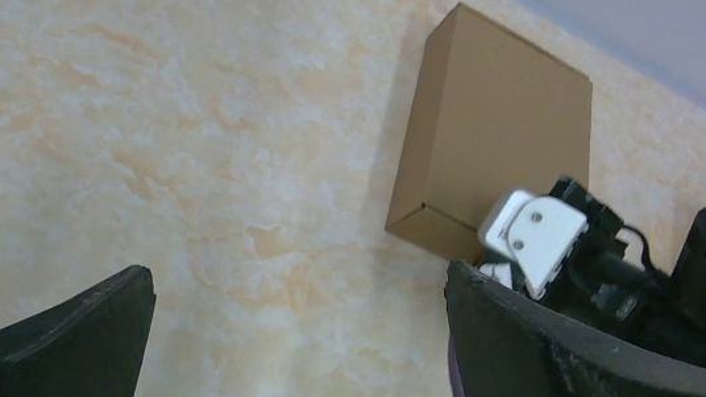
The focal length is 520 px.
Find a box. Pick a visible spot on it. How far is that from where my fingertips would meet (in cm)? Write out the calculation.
Where the fingertips would meet: at (297, 277), depth ≈ 14.9 cm
Box: at (499, 124), depth ≈ 49.6 cm
Ahead = object depth − fingertip depth = 49.6 − 14.9 = 34.7 cm
Right of the fingertips ≈ 19.8 cm
Down from the fingertips ≈ -10.2 cm
Straight-line distance = √(ahead² + right² + down²) = √(34.7² + 19.8² + (-10.2)²) = 41.2 cm
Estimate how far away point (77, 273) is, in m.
0.36
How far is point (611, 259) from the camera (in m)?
0.35
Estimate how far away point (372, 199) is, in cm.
48.7
